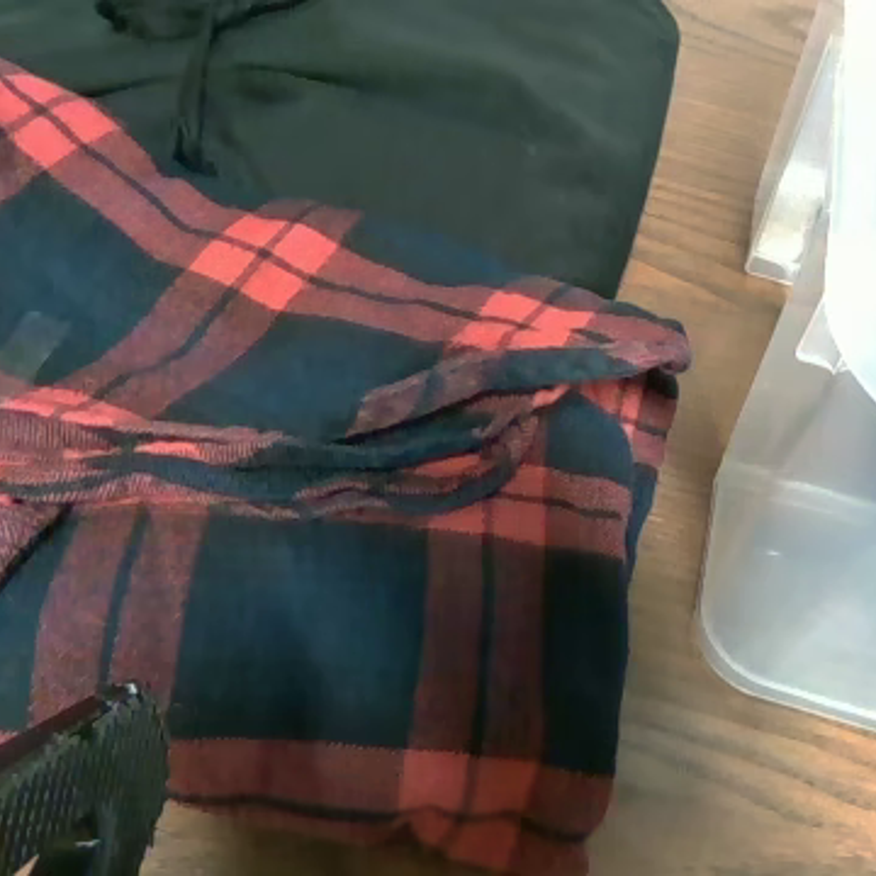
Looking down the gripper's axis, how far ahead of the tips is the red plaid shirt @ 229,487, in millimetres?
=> 86 mm forward.
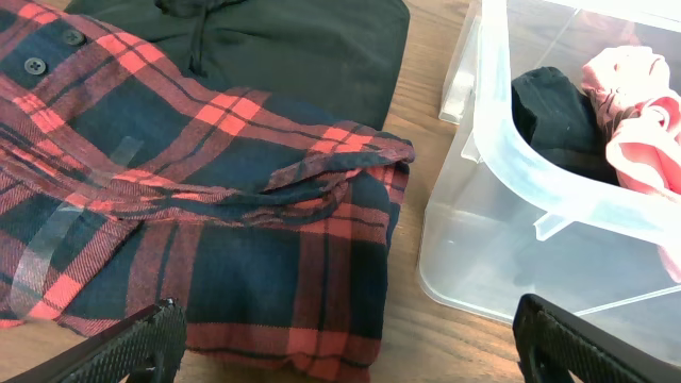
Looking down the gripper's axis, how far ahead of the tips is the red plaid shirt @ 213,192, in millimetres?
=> 96 mm forward.
